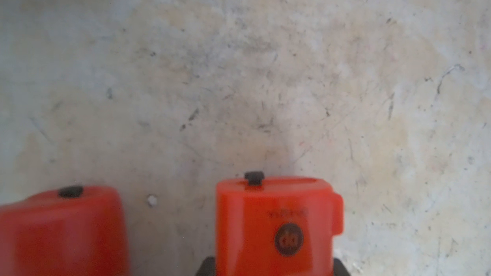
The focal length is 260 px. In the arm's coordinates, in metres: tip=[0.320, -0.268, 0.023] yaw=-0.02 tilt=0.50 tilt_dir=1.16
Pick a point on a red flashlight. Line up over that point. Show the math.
Red flashlight: at (274, 224)
Spot straight below the gripper: (265, 265)
Gap right in the picture ≈ -0.004 m
Gap up in the picture ≈ 0.026 m
Picture right, in the arm's axes = (cos(yaw), sin(yaw)) = (cos(-0.02), sin(-0.02)) = (1.000, -0.020)
Picture up, in the arm's axes = (-sin(yaw), cos(yaw)) = (0.020, 1.000)
Move = gap right · picture right + gap up · picture up = -0.004 · (1.000, -0.020) + 0.026 · (0.020, 1.000) = (-0.003, 0.026) m
Goal = tip + move = (0.320, -0.268) + (-0.003, 0.026) = (0.317, -0.242) m
Distance to move = √((-0.003)² + 0.026²) = 0.026 m
Already lined up (within 0.02 m)? 0.026 ≥ 0.02, so no
